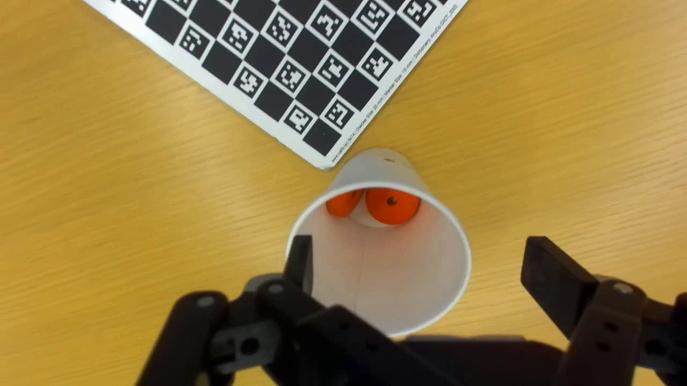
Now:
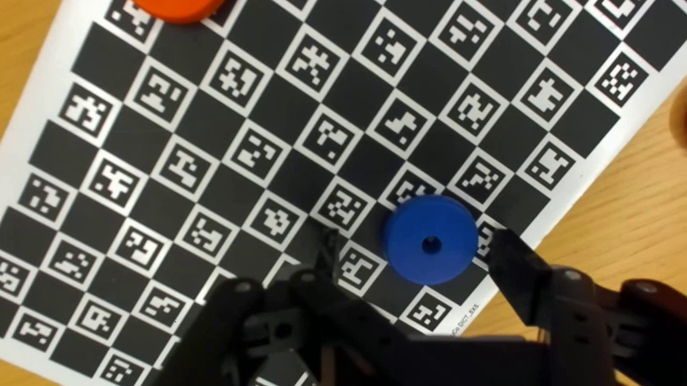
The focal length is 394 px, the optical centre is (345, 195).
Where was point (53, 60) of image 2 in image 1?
out of view
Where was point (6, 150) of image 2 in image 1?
out of view
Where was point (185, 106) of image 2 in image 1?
out of view
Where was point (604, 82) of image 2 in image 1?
out of view
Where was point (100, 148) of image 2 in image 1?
out of view
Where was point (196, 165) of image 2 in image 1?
out of view
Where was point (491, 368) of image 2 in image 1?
on the gripper
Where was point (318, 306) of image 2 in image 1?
on the gripper
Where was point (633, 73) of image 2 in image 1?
out of view
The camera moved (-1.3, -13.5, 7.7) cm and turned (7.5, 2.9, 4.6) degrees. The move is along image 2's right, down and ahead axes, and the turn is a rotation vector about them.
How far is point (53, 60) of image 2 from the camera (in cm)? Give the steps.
Same point in image 1: out of view, so can't triangulate
Estimated depth: about 14.0 cm
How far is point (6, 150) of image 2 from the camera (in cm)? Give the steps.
Same point in image 1: out of view, so can't triangulate
Estimated depth: about 14.8 cm
